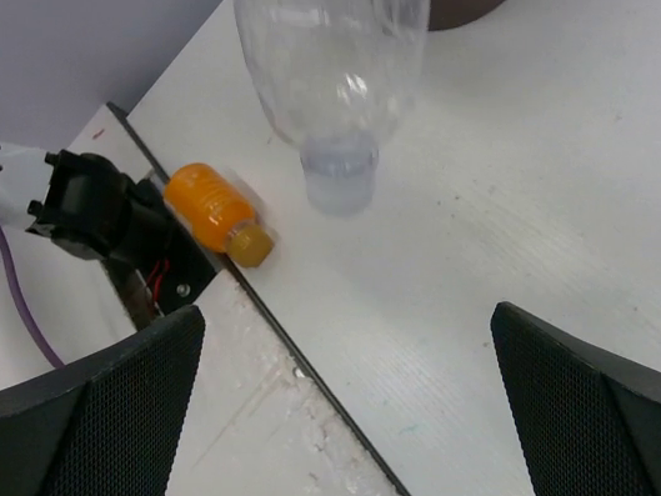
greater camera distance (the spot at <231, 234>, the spot at <584, 449>): the spot at <231, 234>
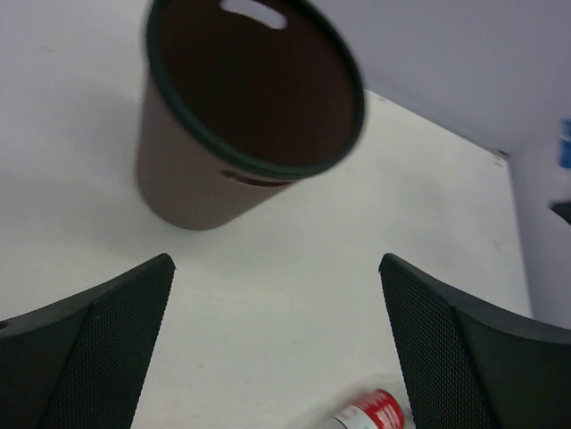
greater camera distance (the spot at <119, 109>, the spot at <502, 62>): the spot at <502, 62>
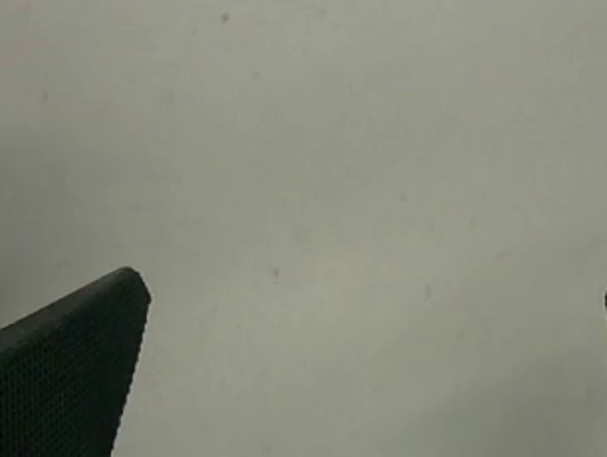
greater camera distance (the spot at <74, 426>, the spot at <425, 279>): the spot at <425, 279>
